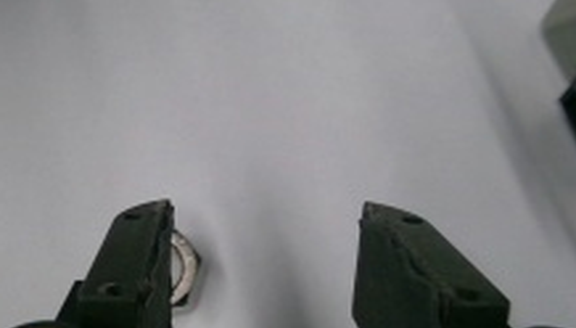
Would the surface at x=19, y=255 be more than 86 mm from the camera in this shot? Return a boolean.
True
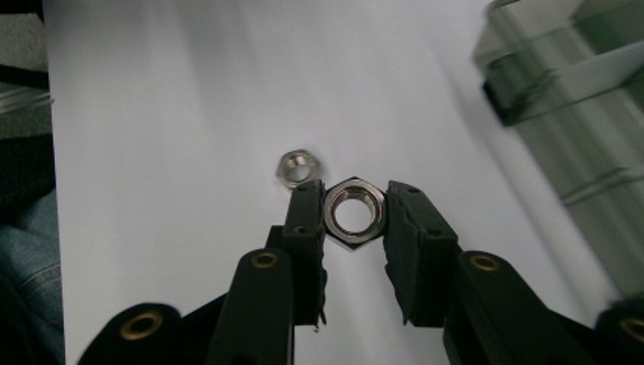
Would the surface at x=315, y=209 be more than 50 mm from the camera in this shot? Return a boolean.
True
